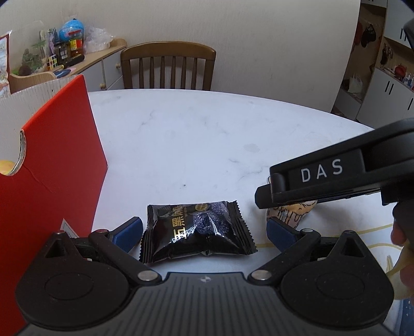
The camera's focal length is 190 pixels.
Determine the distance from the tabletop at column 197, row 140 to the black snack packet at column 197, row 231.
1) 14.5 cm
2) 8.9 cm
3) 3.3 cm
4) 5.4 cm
1)
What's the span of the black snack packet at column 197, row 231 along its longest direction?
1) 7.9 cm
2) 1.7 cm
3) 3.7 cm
1)
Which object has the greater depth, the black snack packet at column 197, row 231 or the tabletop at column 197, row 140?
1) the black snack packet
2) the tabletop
2)
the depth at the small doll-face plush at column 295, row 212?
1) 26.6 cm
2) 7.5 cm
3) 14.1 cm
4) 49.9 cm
3)
